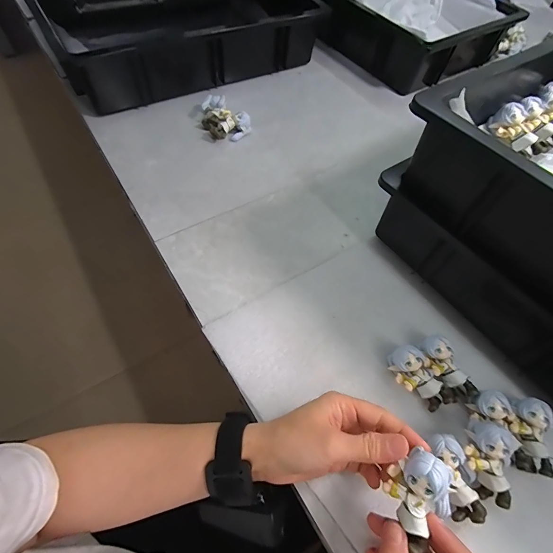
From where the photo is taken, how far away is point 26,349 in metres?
1.53

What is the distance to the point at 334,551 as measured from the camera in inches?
10.01

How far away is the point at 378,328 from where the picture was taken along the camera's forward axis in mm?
351

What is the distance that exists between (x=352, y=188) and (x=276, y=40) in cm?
31.0

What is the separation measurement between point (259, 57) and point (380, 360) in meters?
0.54

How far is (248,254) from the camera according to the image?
0.39 metres

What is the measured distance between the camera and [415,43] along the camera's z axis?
21.04 inches

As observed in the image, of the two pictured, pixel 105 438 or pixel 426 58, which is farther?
pixel 426 58

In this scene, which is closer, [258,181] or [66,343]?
[258,181]

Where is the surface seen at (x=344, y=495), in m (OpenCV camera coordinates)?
(0.057, 0.183, 0.268)

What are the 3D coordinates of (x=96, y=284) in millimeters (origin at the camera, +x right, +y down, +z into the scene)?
(-890, 39, 1596)

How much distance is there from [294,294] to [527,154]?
293 millimetres

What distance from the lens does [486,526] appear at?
0.27m

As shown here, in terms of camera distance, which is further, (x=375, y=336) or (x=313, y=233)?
(x=313, y=233)

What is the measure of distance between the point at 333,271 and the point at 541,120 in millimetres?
278

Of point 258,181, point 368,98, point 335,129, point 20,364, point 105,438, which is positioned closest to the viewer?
point 105,438

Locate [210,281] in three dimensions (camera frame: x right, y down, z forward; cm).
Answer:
(-7.6, 0.6, 37.1)

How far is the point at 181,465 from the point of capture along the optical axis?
0.25 metres

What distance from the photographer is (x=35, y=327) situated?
1532mm

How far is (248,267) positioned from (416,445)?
0.799 feet

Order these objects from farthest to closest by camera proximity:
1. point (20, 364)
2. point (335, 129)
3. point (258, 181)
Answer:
point (20, 364) → point (335, 129) → point (258, 181)

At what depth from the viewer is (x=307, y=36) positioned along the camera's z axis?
1.887 ft

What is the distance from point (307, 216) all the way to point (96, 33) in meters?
0.56
